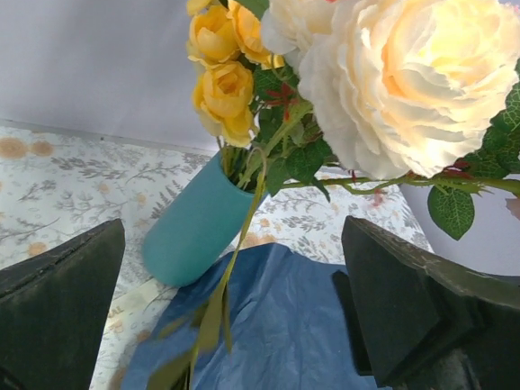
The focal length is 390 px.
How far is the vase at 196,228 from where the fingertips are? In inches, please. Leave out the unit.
11.9
